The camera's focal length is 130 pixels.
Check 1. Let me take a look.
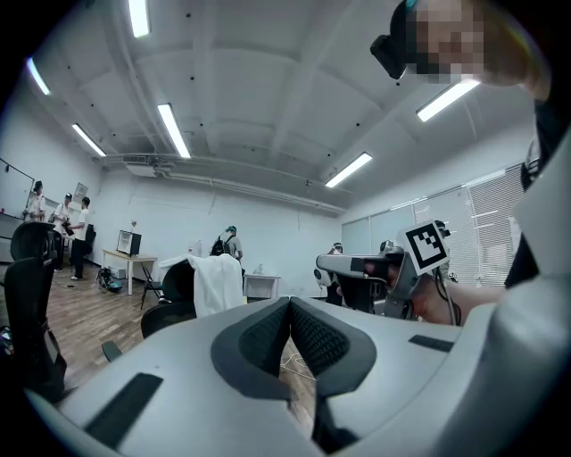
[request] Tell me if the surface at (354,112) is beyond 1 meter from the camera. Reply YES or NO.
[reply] YES
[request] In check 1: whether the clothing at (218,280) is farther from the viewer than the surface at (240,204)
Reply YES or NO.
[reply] NO
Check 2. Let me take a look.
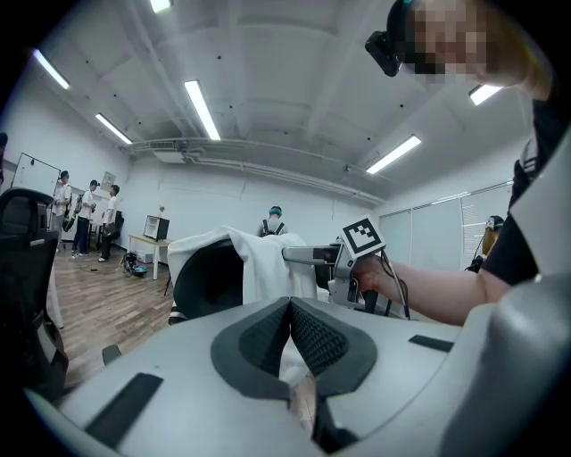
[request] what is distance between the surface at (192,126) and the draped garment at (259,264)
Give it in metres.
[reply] 4.02 meters
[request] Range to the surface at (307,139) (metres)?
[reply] 3.00 meters
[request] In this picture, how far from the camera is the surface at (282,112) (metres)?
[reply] 2.36 meters
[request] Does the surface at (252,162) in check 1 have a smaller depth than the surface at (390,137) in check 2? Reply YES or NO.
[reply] NO
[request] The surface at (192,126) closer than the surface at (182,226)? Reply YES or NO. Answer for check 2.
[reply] YES
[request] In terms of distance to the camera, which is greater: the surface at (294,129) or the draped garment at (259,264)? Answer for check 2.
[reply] the surface at (294,129)
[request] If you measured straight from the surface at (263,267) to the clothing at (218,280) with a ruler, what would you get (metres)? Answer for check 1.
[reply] 3.23 meters
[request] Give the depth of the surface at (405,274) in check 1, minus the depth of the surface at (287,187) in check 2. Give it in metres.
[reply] -3.49 meters
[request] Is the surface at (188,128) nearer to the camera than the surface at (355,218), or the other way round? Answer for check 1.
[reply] the surface at (188,128)
